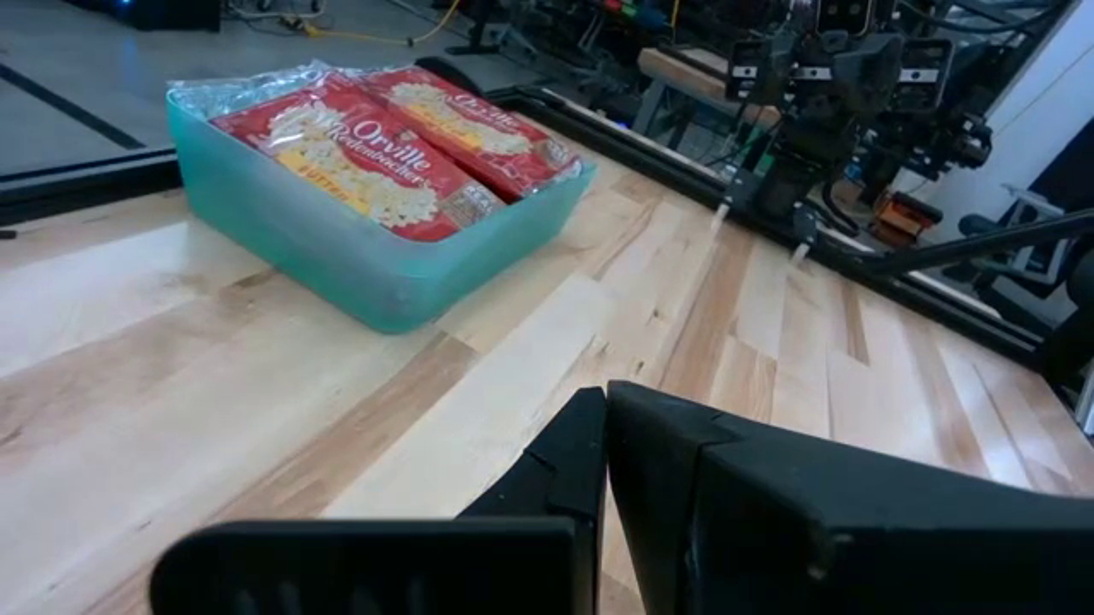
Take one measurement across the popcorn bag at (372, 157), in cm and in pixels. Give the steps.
Actual span ≈ 14.7 cm
Edge pixels: (274, 98), (477, 220)
Apparent span = sqrt((477 - 274)^2 + (220 - 98)^2) = 237 px
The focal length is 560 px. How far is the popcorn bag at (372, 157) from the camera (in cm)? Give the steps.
Distance from the camera = focal length * actual span / apparent span = 560 * 14.7 / 237 = 34.7 cm
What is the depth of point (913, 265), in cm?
67.0
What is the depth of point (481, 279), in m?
0.385
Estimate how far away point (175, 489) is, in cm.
20.0
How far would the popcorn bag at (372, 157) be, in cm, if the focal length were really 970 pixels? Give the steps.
Distance from the camera = focal length * actual span / apparent span = 970 * 14.7 / 237 = 60.2 cm
